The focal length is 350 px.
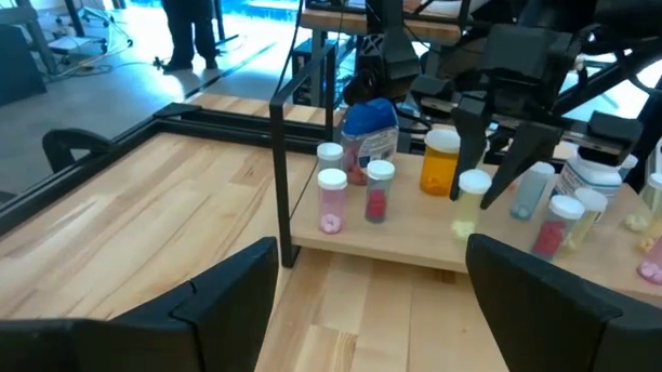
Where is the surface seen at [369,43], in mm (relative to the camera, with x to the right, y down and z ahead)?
(51, -187, 460)

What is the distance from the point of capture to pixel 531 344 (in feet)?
0.24

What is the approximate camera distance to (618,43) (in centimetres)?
27.0

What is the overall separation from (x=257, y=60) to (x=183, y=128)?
3.38m

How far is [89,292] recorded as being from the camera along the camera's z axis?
13.16 inches

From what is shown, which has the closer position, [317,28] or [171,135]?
[171,135]

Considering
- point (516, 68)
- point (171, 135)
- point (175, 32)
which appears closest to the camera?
point (516, 68)

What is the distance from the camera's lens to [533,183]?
35.4 centimetres

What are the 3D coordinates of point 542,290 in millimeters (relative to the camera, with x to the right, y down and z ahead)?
(43, 21, 70)

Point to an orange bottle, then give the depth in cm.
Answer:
(439, 163), 38.3 cm

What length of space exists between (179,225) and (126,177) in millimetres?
144

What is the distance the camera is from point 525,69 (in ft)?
0.81

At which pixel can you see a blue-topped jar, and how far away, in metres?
(368, 129), 0.382 metres

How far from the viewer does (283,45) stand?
4.00 metres

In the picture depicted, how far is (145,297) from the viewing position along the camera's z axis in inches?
13.01

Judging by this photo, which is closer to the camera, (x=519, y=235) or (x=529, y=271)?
(x=529, y=271)

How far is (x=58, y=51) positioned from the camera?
3334 millimetres

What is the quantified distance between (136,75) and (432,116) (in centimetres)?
365.1

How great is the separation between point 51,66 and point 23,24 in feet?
1.12
